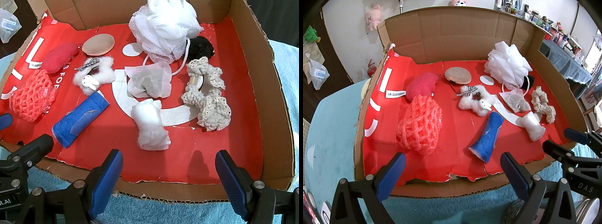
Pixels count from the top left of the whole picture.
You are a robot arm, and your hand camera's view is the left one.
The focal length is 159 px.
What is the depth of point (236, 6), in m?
0.179
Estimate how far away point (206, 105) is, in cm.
14.4
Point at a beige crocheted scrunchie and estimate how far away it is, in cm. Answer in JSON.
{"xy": [208, 96], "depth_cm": 14.6}
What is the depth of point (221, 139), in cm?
15.7
